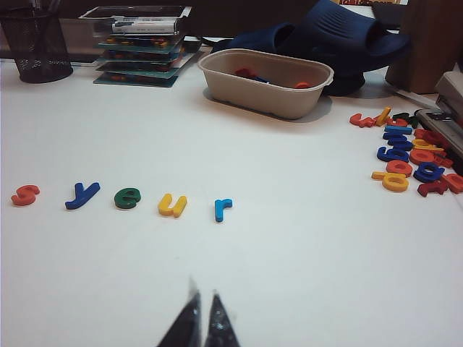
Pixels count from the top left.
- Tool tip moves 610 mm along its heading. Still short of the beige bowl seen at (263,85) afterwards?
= No.
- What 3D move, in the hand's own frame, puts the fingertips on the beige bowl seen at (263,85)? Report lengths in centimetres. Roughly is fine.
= 4 right, then 4 down, then 35 forward
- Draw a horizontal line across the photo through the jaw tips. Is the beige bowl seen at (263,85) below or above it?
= Above.
